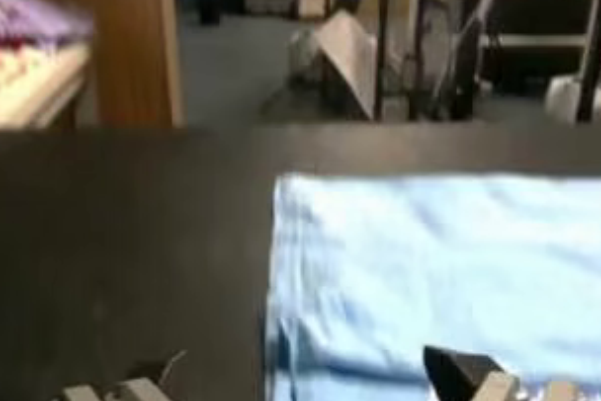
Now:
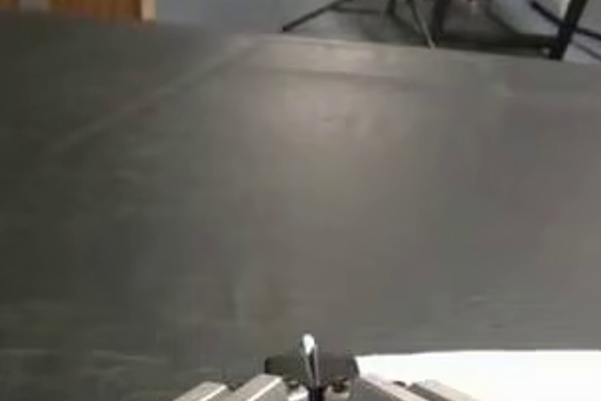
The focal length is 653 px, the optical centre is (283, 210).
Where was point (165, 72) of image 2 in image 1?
[176, 152]
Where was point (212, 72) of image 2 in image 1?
[209, 150]
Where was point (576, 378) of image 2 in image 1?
[436, 275]
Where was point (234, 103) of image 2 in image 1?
[222, 164]
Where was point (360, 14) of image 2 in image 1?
hidden
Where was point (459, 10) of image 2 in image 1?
hidden
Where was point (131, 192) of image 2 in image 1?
[150, 209]
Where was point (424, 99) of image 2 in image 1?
[360, 152]
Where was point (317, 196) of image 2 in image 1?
[274, 204]
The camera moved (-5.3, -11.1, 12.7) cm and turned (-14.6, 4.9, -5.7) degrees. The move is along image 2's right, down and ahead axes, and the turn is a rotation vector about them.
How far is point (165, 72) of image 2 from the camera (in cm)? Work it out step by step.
Same point in image 1: (176, 152)
Lens distortion: small
Without the rotation = (176, 152) rotated by (14.6, -4.9, 5.7) degrees = (125, -41)
Shift in y = -41 - 72 = -113 px
Pixels from centre = -41 - 210 = -251 px
Depth = (focal length × move down - pixels from centre × move ahead) / shift = (653 × (-11.1) - (-251) × 12.7) / (-113) = (-7248.3 - (-3187.7)) / (-113) = -4060.6 / (-113) = 35.9 cm
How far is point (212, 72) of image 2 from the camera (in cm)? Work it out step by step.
Same point in image 1: (209, 150)
Lens distortion: small
Without the rotation = (209, 150) rotated by (14.6, -4.9, 5.7) degrees = (161, -38)
Shift in y = -38 - 72 = -110 px
Pixels from centre = -38 - 210 = -248 px
Depth = (focal length × move down - pixels from centre × move ahead) / shift = (653 × (-11.1) - (-248) × 12.7) / (-110) = (-7248.3 - (-3149.6)) / (-110) = -4098.7 / (-110) = 37.3 cm
